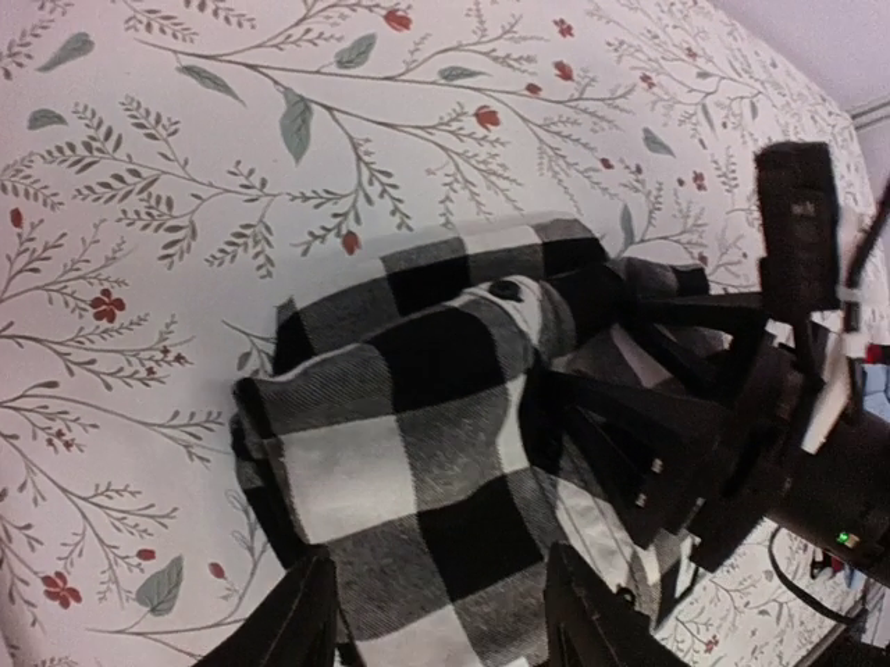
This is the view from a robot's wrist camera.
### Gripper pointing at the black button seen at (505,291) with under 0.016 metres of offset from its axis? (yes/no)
no

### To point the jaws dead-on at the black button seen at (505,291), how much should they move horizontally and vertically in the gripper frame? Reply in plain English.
In the end effector's frame, pointing the fingers straight at the black button seen at (505,291) calls for a shift of 2.5 centimetres right and 2.1 centimetres up.

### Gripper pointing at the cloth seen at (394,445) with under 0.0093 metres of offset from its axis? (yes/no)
no

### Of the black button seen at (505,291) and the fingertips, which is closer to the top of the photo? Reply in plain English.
The black button seen at (505,291) is nearer the top of the photo than the fingertips.

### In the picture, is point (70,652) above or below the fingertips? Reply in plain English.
Point (70,652) appears below the fingertips in the picture.

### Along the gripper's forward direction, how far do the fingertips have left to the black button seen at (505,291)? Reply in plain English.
Measured along the approach axis, the fingertips are short of the black button seen at (505,291) by 11.0 centimetres.

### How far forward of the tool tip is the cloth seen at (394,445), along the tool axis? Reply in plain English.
For the fingertips to be even with the cloth seen at (394,445), the arm must advance 5.8 centimetres.

